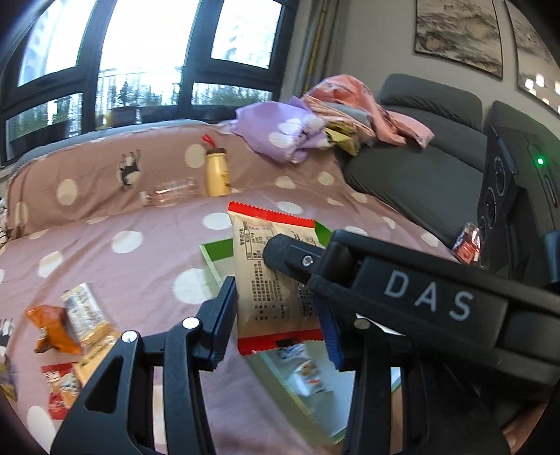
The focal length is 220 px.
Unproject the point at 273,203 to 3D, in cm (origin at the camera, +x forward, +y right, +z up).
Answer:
(57.4, -1.9, 6.9)

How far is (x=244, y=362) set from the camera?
20.5 centimetres

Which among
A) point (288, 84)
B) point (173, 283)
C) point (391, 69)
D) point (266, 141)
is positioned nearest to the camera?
point (173, 283)

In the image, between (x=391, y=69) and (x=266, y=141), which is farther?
(x=391, y=69)

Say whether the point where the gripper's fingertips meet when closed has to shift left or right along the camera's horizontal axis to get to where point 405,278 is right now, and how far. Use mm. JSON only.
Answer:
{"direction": "right", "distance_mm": 29}

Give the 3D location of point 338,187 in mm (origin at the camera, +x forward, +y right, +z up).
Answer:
(801, 224, 161)

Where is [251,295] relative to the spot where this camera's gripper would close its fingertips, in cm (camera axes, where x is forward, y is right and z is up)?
(-2.3, -1.5, 0.0)

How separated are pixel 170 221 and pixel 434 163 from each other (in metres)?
0.904

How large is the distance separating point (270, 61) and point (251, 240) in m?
1.534

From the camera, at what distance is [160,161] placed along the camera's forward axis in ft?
1.638

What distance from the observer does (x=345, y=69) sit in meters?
1.131

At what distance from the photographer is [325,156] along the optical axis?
2.652ft

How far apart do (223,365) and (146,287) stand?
0.552ft

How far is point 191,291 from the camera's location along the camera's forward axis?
0.283 metres

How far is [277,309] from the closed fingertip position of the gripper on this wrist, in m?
0.022

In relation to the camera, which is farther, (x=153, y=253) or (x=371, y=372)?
(x=153, y=253)

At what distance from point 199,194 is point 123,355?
55.4cm

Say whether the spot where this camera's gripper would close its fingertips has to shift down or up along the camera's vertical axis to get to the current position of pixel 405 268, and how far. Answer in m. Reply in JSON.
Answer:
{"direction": "up", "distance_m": 0.025}

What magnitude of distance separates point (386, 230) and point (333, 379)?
48.3cm

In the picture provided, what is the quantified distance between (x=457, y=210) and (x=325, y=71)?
116.6 cm

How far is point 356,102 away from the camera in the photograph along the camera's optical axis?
747mm

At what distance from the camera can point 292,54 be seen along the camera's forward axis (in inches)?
44.67

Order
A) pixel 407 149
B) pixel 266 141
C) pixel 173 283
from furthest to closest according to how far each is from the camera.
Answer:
pixel 407 149
pixel 266 141
pixel 173 283

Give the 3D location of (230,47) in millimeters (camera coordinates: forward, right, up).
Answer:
(931, -305, 1110)

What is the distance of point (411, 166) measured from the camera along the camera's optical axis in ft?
2.281

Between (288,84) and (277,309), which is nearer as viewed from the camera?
(277,309)

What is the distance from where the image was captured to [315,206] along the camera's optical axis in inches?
24.13
